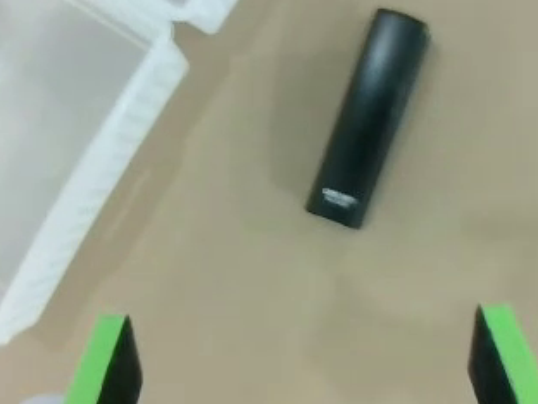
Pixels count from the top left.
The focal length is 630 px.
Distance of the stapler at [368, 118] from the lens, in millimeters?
about 305 mm
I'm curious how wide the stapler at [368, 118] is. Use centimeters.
about 3.0 cm
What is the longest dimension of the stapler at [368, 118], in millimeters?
about 110 mm
